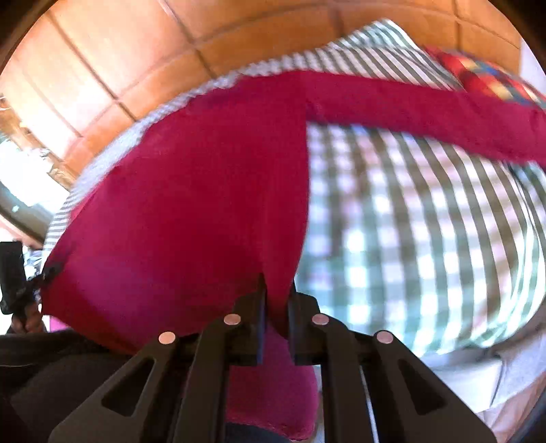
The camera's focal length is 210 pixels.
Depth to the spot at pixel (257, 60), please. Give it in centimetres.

Approximately 42.2cm.

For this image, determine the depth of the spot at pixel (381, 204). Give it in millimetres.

Its depth is about 146mm.

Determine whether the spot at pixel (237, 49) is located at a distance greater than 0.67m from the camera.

No.

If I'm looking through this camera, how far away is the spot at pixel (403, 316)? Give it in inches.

The camera is 4.3in from the spot at pixel (403, 316).

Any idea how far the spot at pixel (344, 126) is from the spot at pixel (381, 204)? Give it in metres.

Somewhere around 0.105m.

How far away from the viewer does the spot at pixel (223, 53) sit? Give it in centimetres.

Its depth is about 39.9cm.

